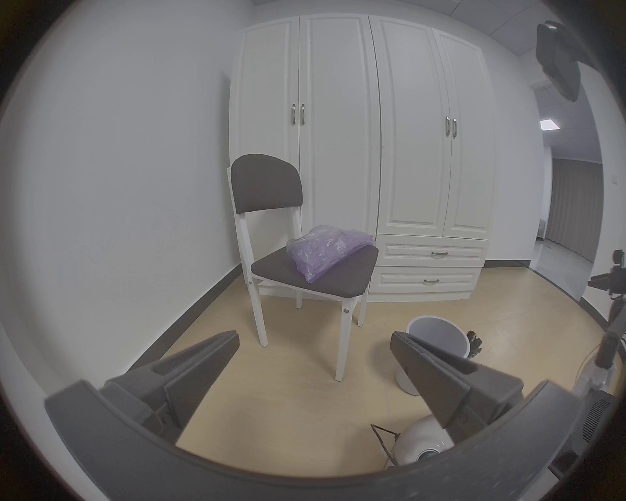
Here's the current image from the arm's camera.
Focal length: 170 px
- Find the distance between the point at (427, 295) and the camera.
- around 95 centimetres
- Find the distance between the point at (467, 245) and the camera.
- around 79 centimetres
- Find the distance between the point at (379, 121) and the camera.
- around 65 centimetres
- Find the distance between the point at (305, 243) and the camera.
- around 46 centimetres
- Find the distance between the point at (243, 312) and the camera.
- around 93 centimetres
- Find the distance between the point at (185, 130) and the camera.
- around 65 centimetres
